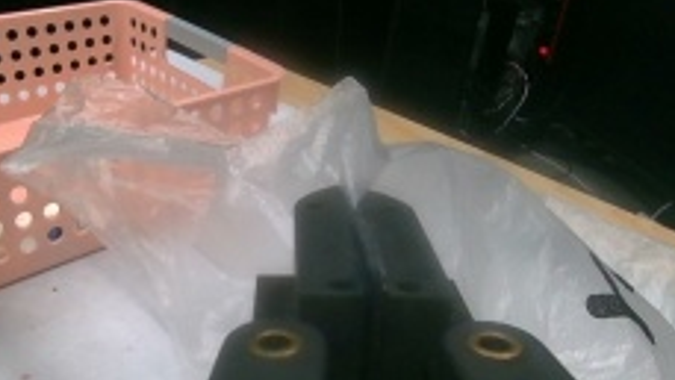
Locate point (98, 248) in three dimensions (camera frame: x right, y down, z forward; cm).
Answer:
(-13.7, 3.4, 35.8)

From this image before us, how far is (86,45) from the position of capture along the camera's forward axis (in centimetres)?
51.4

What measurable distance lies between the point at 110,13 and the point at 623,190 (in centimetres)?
163.2

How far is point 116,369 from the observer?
0.285m

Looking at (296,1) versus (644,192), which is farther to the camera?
(644,192)

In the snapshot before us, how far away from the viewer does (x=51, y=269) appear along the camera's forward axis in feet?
1.128

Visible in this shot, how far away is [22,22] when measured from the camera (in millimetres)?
466

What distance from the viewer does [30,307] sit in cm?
31.6

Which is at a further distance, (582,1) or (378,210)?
(582,1)

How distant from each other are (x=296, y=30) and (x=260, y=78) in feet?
3.834

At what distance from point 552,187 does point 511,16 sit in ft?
4.942

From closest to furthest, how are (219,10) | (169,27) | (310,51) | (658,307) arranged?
(658,307) < (169,27) < (219,10) < (310,51)

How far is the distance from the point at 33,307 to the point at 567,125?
1.904m

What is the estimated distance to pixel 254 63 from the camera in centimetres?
41.1

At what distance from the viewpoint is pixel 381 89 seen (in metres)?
1.562

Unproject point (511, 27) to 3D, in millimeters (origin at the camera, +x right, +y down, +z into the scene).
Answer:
(495, -464, 1902)

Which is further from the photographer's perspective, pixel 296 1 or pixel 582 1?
pixel 582 1

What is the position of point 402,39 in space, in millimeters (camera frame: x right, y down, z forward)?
(148, -349, 1528)

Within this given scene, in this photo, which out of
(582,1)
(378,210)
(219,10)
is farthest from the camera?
(582,1)

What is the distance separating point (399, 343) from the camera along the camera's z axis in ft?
0.255

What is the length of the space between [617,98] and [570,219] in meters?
1.553

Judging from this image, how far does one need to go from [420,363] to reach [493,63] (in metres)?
1.934

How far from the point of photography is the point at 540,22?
1.959 m
